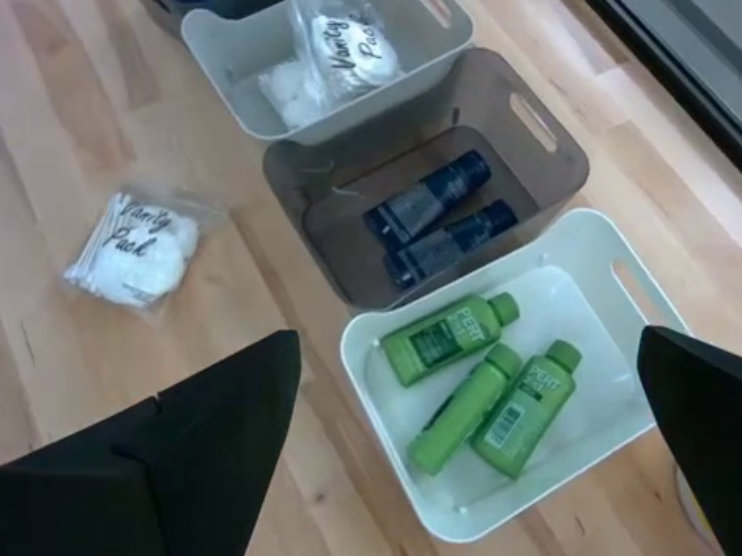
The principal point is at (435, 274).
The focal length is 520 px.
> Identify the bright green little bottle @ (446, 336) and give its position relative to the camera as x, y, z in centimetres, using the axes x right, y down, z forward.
[1.0, 4.5, 35.6]
